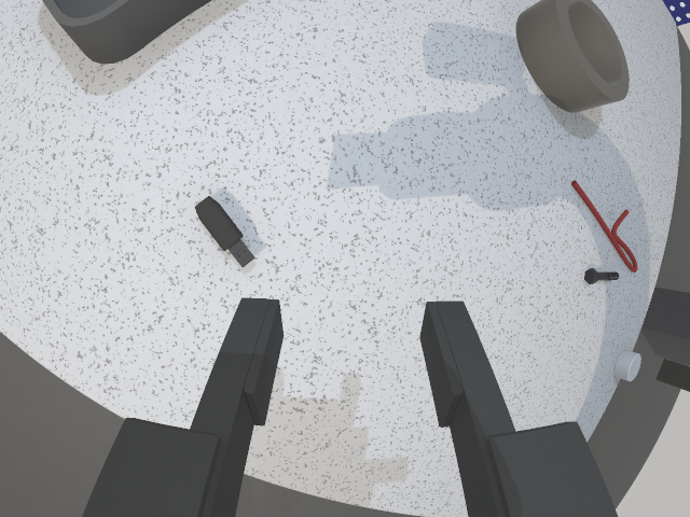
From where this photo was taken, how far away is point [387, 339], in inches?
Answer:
About 7.9 inches
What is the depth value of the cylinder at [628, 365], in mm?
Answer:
About 269 millimetres
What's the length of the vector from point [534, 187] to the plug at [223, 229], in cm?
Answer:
About 21.4 centimetres
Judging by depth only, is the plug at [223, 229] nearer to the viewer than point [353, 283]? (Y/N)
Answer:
Y
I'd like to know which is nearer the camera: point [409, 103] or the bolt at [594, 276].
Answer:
Point [409, 103]
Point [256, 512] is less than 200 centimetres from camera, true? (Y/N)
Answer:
Y
